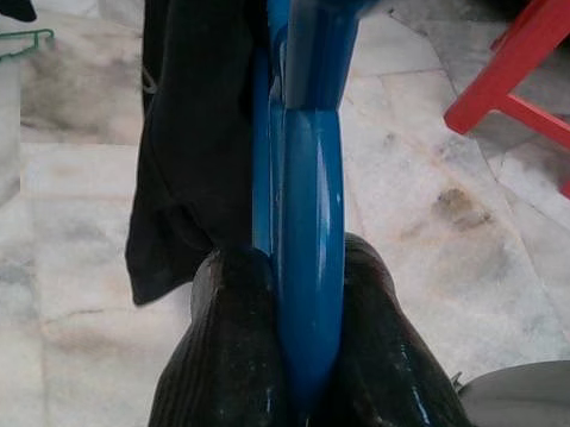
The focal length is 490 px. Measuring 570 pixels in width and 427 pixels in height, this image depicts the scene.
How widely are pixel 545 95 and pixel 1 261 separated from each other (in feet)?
4.007

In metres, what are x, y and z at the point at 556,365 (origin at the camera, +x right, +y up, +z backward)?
(0.211, -0.119, -0.380)

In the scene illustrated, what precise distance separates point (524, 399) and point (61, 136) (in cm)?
88.2

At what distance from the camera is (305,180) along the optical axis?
6.7cm

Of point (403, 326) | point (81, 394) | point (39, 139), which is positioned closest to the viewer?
point (403, 326)

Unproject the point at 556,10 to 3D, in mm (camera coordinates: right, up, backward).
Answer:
(485, 364, -910)

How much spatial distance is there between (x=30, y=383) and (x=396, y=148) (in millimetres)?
841

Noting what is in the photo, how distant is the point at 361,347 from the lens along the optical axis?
0.204 ft

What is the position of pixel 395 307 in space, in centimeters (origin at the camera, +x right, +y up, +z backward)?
(1.6, -1.4, -7.0)

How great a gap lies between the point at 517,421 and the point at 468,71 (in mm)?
1006

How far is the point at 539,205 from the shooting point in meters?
1.060

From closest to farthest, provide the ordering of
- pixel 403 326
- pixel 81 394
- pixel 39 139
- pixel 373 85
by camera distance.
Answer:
1. pixel 403 326
2. pixel 81 394
3. pixel 39 139
4. pixel 373 85

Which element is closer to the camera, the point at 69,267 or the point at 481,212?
the point at 69,267

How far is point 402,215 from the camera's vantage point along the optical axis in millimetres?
998

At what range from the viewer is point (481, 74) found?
1.050 m

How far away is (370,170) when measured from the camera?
103.5cm

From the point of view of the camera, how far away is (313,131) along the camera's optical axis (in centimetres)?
6.9

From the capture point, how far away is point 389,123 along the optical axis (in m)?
1.099

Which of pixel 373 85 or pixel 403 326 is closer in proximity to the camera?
pixel 403 326

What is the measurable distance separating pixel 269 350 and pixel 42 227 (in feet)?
2.909

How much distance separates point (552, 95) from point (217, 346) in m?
1.325

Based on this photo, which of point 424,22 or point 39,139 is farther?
point 424,22

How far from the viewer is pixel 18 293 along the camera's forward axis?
77.5cm
